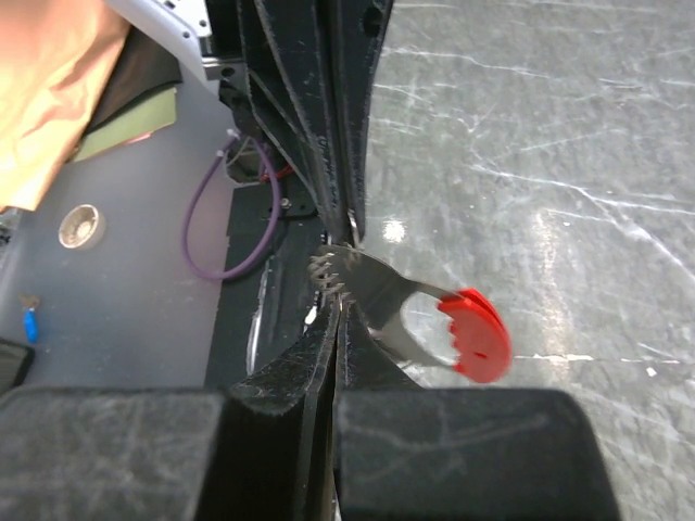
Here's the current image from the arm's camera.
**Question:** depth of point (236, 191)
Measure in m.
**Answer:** It's 0.526 metres away.

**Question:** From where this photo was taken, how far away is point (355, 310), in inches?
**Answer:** Somewhere near 5.3 inches.

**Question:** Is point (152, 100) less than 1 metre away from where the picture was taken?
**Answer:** yes

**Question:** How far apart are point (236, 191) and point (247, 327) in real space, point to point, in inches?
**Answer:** Roughly 6.9 inches.

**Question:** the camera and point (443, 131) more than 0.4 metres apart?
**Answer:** yes

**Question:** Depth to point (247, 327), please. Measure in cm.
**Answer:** 45.4 centimetres from the camera.

